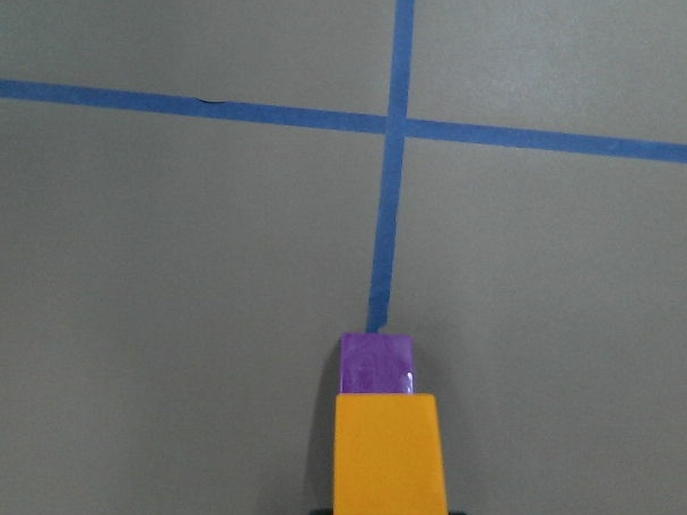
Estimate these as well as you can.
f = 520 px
So how far away from us is the point at (154,325) in this picture? -> ~9.8 inches
Do you have the orange block in sight? -> Yep
